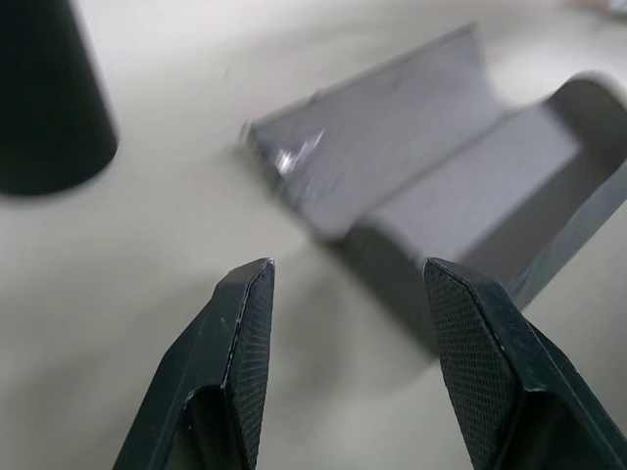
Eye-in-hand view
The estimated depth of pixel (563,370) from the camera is 0.061 m.
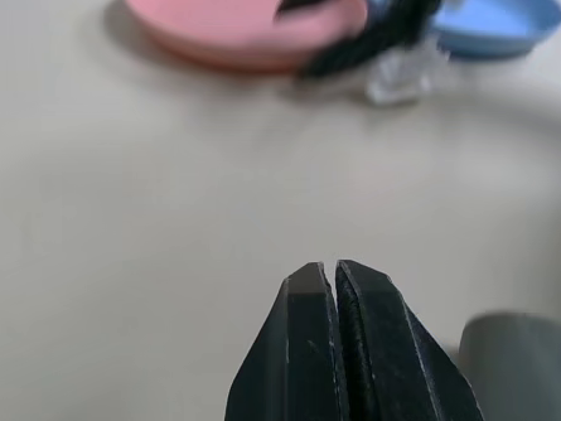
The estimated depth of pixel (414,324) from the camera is 0.073 m.
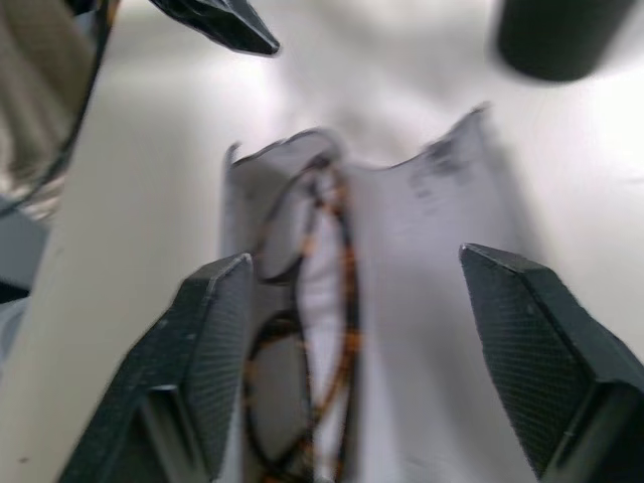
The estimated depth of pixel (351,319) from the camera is 0.162 m.
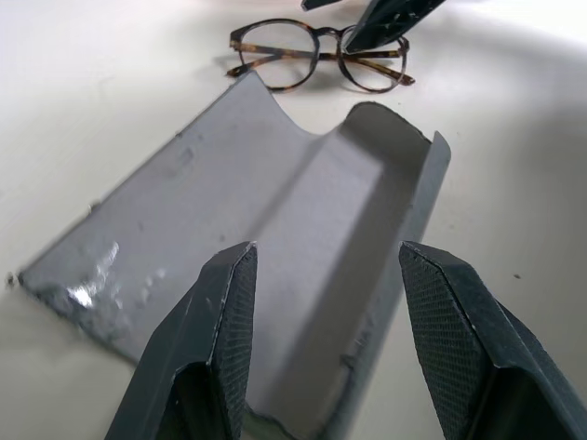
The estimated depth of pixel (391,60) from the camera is 0.263 m.
